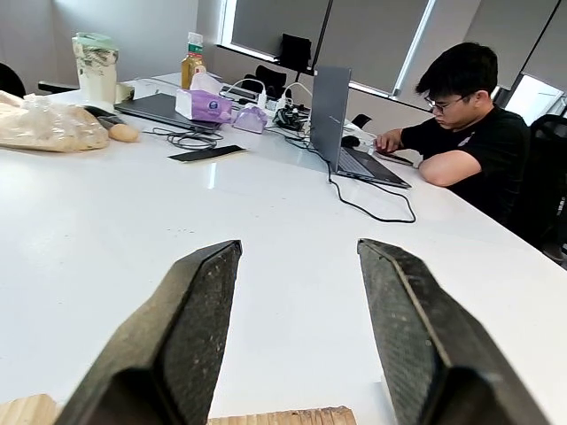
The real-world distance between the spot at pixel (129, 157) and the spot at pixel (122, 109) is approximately 27.7 cm.
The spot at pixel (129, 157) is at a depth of 46.2 cm.
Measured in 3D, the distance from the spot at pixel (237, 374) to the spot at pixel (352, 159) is 77.3 cm.
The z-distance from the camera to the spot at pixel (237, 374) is 19.6 cm.
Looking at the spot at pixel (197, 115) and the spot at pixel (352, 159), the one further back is the spot at pixel (352, 159).
